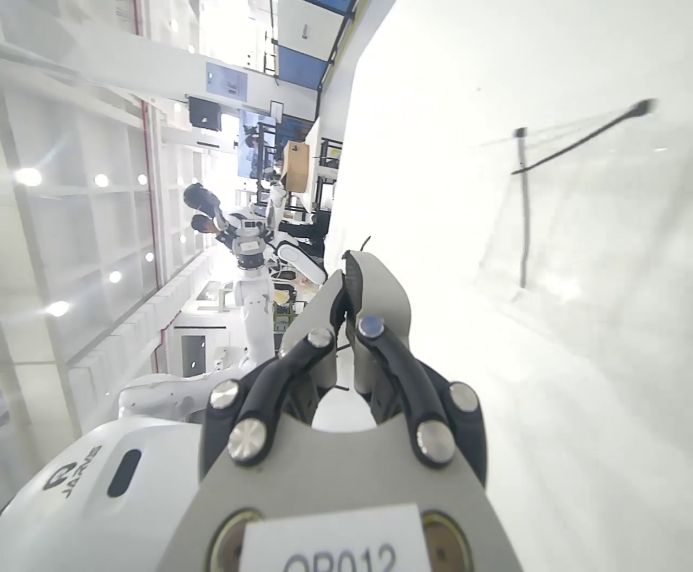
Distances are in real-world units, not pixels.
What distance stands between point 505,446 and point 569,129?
212 millimetres

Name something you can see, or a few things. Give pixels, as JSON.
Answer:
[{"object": "thin black zip-tie strip", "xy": [366, 242]}, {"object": "zip ties", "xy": [526, 216]}]

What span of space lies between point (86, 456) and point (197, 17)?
6.11 m

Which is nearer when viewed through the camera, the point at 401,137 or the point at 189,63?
the point at 401,137

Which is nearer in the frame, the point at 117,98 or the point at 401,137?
the point at 401,137

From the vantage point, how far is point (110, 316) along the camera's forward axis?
3.79 metres

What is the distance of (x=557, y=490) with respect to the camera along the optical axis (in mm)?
139

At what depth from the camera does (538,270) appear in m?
0.16

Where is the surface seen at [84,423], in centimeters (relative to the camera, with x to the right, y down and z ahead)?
(-355.6, 201.7, 317.4)

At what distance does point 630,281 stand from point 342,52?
4.04 m

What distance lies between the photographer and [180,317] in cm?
472.6

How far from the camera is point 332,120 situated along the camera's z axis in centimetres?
345.0

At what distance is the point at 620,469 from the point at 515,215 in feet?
0.50

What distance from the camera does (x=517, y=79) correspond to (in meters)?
0.19

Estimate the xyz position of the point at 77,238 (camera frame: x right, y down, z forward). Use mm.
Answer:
(-3699, -463, 3237)

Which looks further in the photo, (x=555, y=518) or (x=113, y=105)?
(x=113, y=105)

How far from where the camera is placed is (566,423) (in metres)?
0.14

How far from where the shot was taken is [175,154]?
471.0 cm
